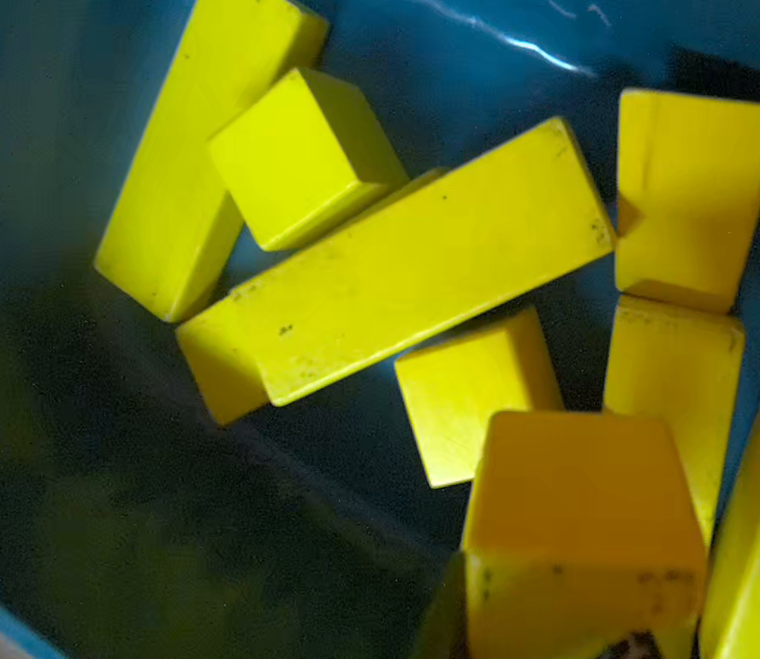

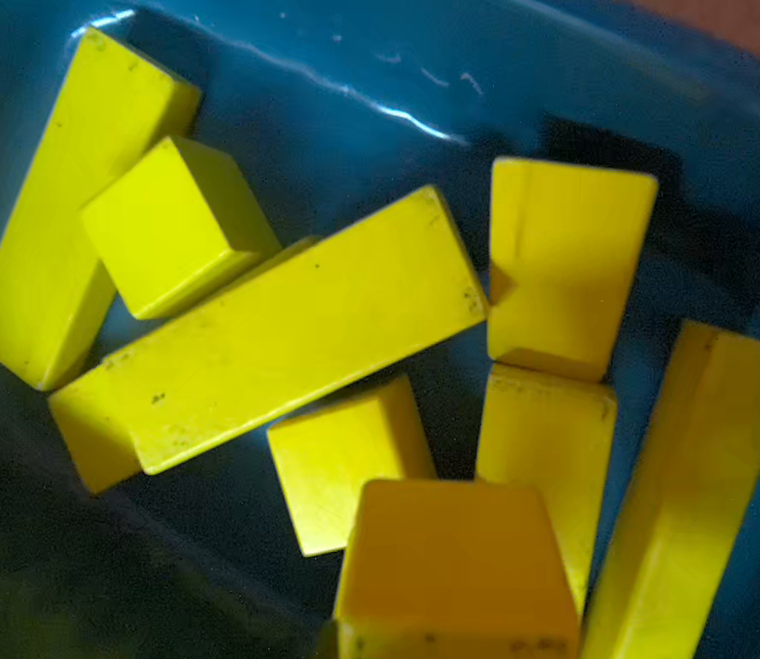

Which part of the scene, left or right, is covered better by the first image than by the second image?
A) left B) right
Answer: A
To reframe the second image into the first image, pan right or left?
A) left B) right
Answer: A
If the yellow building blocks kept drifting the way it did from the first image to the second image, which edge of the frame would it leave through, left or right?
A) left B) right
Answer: A
